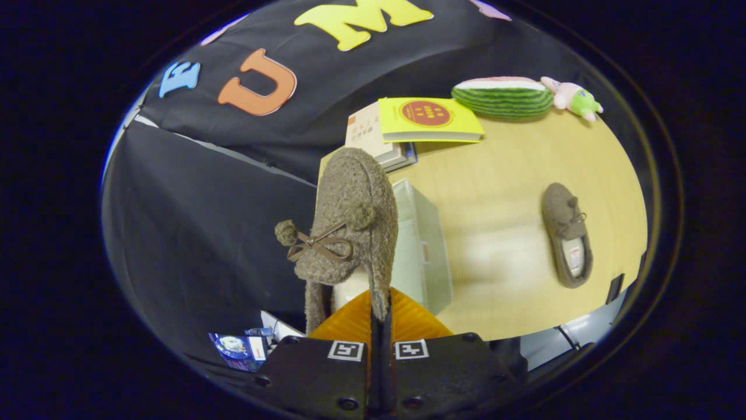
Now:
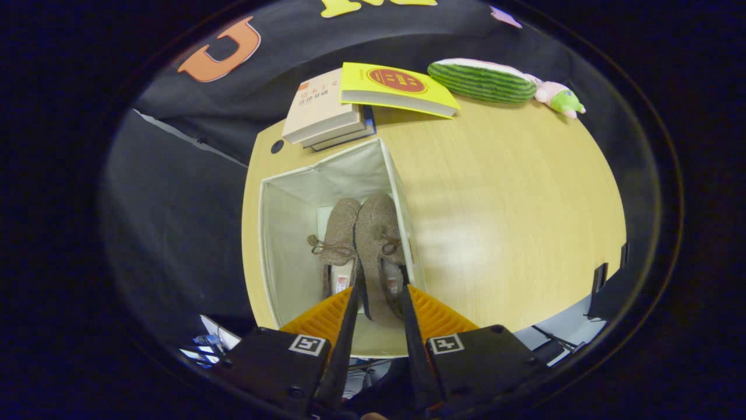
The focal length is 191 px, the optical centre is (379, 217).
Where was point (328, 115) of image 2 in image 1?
[375, 154]
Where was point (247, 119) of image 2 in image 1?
[309, 146]
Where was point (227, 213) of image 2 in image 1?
[299, 226]
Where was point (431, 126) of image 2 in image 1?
[462, 151]
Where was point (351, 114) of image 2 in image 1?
[393, 151]
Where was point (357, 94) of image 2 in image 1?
[394, 135]
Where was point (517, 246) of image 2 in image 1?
[533, 259]
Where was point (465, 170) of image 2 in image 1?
[491, 191]
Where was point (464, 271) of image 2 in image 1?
[484, 279]
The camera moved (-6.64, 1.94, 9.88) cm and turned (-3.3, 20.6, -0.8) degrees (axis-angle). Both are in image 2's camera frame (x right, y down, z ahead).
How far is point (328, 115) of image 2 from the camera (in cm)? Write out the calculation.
Same point in image 1: (375, 154)
Lens distortion: too large to triangulate
Estimated depth ≈ 32.3 cm
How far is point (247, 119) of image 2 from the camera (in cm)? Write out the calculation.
Same point in image 1: (309, 146)
Lens distortion: too large to triangulate
Estimated depth ≈ 54.0 cm
